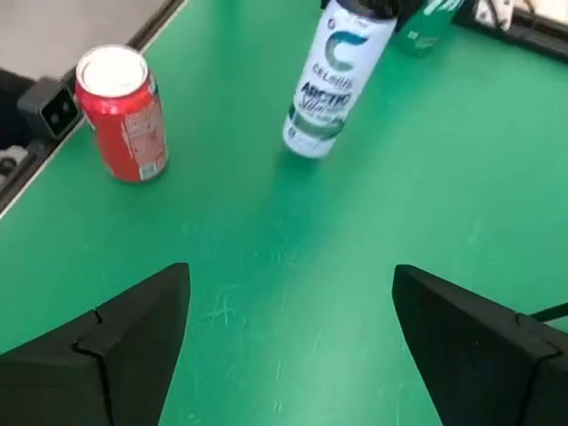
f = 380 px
Looking at this photo, what's the depth of the spot at <96, 343>? No need to be exact. Don't use digits.
six centimetres
Please report the distance between the lens and the spot at <206, 304>. No need to be exact. Don't use digits.
thirty-four centimetres
distance camera the spot at <72, 266>
No need to be exact. Don't use digits.
thirty-three centimetres
distance camera the spot at <282, 389>
No need to be exact. Don't use digits.
thirty-one centimetres
Is the spot at <397, 328> more than 54 centimetres from where the picture was taken? (yes/no)
no
Estimate depth: the spot at <517, 30>. No need to be exact. Don't use digits.
fifty-nine centimetres
What's the depth of the spot at <265, 276> in this frame? No need to be exact. Don't use digits.
thirty-six centimetres
